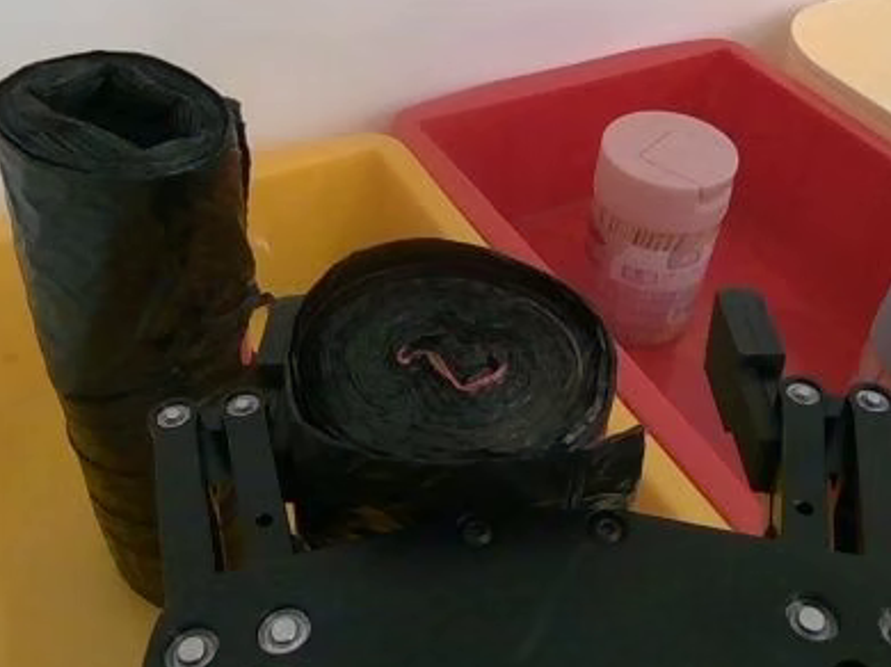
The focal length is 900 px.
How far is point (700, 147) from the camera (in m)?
0.340
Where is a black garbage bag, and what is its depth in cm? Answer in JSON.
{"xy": [119, 151], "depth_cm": 16.4}
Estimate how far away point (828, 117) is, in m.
0.396
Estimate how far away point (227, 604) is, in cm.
11.2
